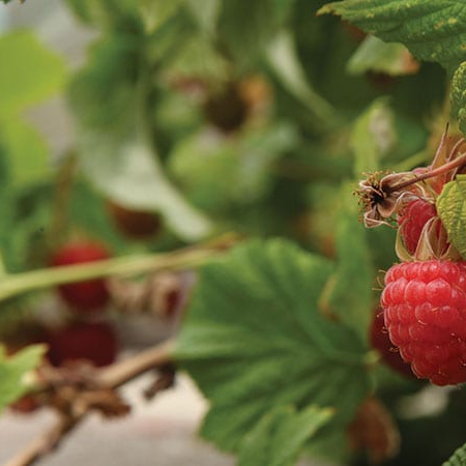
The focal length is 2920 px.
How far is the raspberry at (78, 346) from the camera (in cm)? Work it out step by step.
Edge pixels: (47, 342), (118, 343)
True size ≈ 2.8 cm
Size in pixels = √((118 − 47)² + (343 − 342)²) = 71 px
Depth = focal length × true size ÷ size in pixels = 2920 × 2.8 ÷ 71 = 115.2 cm
